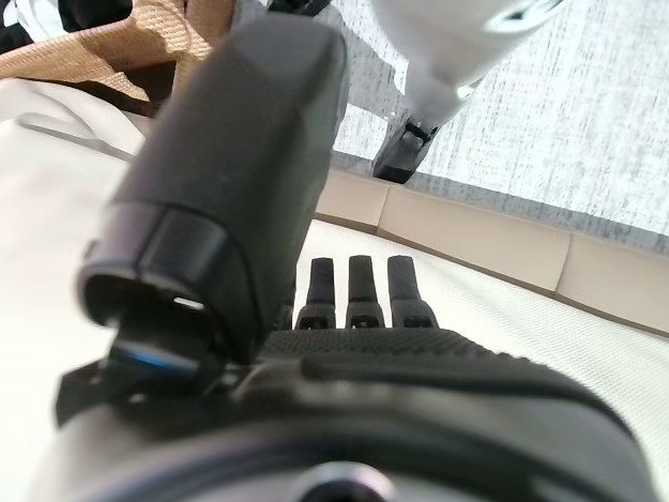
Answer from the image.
I need to know which is nearer the camera, point (40, 56) or point (27, 242).
=> Point (27, 242).
I need to know which is nearer the camera, point (636, 221) or point (515, 282).
=> Point (515, 282).
I need to know which is nearer the camera, point (629, 315) or point (569, 78).
=> Point (629, 315).
I want to know how far point (551, 309) is from the camera.
=> Approximately 378mm.
